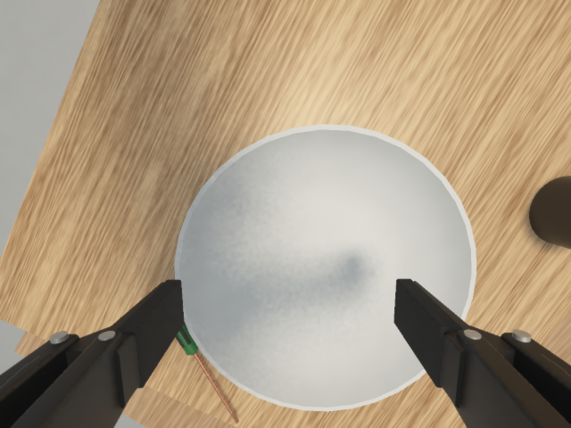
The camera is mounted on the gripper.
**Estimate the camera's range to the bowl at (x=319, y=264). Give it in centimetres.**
21.8 centimetres

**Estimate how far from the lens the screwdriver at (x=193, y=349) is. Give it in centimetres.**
22.3 centimetres

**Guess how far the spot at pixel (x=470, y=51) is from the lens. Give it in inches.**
7.7 inches

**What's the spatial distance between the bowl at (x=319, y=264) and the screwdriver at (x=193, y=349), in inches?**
4.5 inches

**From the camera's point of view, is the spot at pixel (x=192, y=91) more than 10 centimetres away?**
yes

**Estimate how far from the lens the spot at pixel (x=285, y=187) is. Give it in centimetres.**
20.3 centimetres

